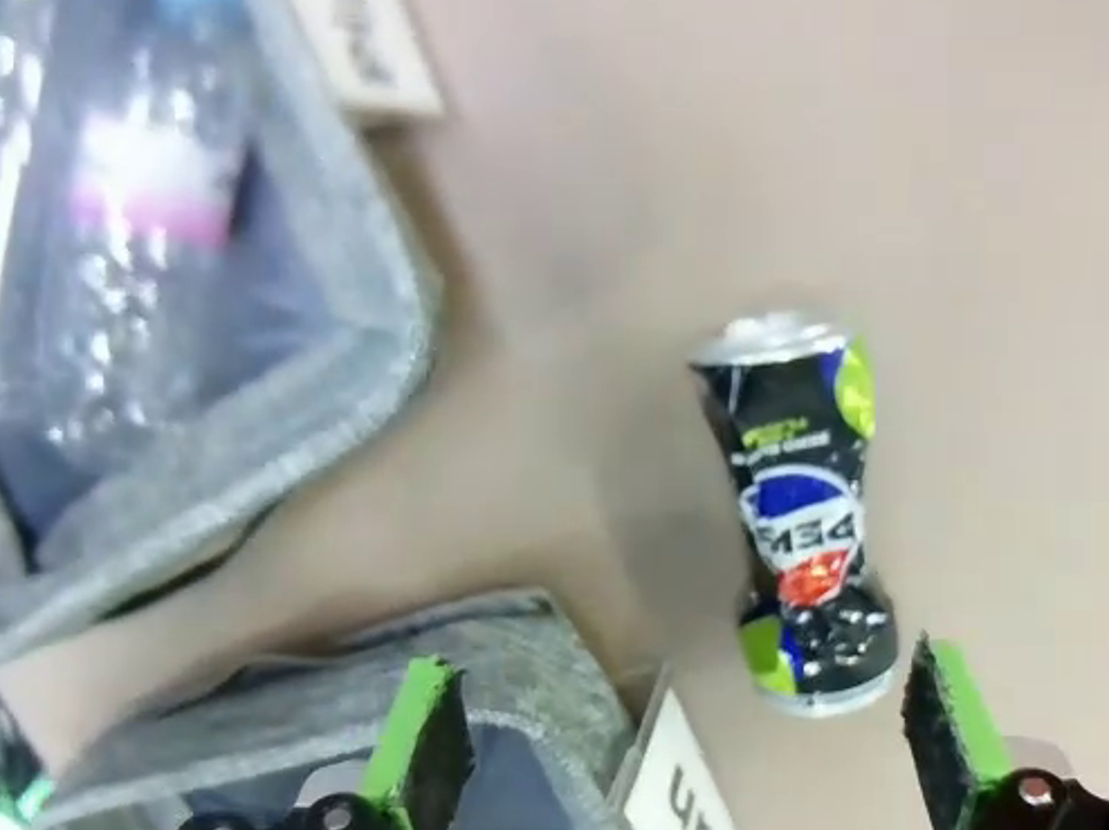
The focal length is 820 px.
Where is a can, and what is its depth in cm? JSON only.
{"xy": [786, 386], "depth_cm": 24.0}
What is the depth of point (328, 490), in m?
0.283
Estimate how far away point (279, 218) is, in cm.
24.7
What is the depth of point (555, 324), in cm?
27.8
